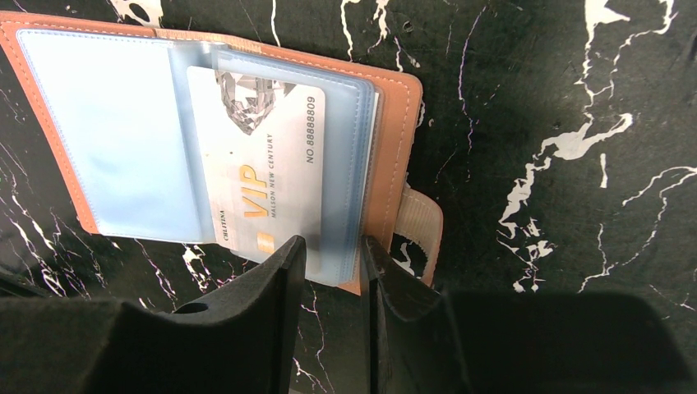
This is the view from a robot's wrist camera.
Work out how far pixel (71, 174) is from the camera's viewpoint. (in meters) 0.158 m
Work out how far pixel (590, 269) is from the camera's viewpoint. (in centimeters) 12.1 cm
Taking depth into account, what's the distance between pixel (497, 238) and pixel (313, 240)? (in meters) 0.075 m
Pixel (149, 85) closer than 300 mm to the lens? yes
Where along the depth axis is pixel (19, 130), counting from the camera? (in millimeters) 223 mm
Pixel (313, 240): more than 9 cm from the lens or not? yes
